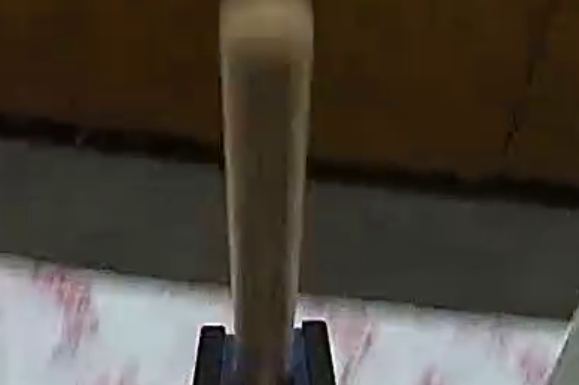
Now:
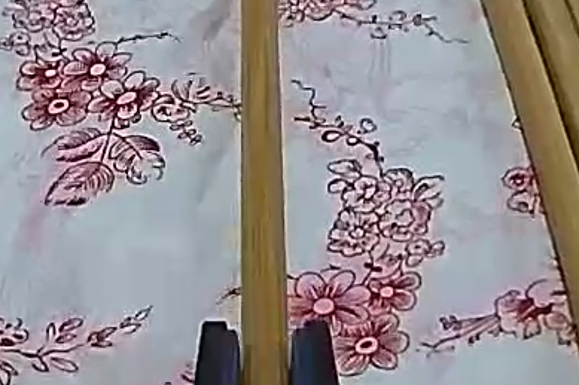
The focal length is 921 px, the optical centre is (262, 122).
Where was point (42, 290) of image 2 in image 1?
out of view
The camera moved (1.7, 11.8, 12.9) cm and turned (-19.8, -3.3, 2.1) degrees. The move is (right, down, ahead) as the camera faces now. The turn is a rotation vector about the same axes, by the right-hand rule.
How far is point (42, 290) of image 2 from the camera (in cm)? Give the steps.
In image 1: out of view, so can't triangulate
Estimated depth ≈ 13.8 cm
